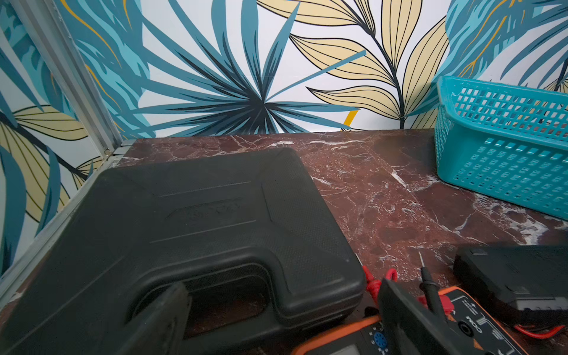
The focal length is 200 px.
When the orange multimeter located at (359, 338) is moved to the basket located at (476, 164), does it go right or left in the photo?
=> right
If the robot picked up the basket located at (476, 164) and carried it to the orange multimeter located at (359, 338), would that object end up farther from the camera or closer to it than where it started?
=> closer
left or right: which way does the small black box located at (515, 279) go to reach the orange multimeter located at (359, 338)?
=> left
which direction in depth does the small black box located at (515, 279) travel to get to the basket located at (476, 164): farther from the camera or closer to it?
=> farther
